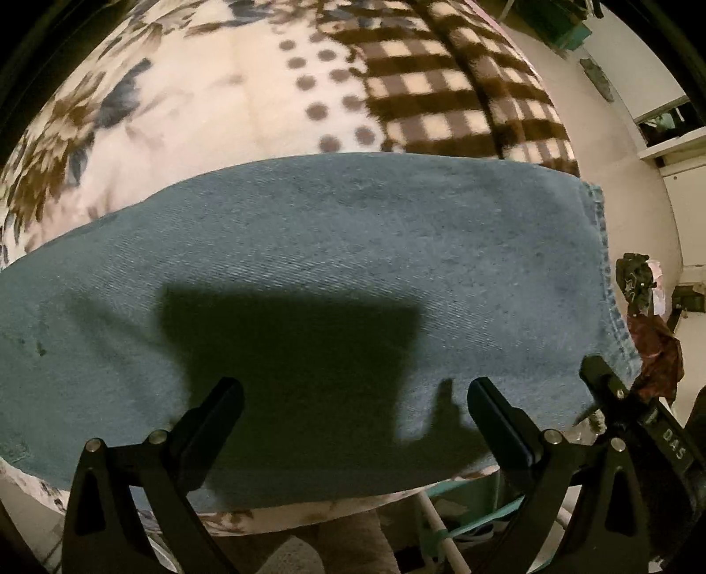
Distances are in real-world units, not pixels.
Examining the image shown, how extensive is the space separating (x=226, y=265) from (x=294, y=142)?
3.37 inches

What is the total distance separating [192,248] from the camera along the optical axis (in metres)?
0.106

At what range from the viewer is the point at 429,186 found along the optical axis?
0.385ft

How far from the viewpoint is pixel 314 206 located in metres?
0.112

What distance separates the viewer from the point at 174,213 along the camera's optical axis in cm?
10.6

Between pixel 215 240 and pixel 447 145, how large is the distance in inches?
5.95

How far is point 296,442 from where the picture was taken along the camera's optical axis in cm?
10.9

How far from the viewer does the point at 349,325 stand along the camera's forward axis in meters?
0.114

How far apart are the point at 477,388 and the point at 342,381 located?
58 millimetres

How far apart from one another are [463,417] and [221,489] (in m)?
0.132

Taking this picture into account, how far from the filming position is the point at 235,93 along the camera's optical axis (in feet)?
0.400

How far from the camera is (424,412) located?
0.379 feet

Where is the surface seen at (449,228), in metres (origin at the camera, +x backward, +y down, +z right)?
(-0.117, -0.033, 0.044)

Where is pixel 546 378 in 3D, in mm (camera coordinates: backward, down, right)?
(-118, 45, 107)

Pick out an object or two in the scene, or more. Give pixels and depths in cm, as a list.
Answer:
- patterned blanket (212, 102): 12.1 cm
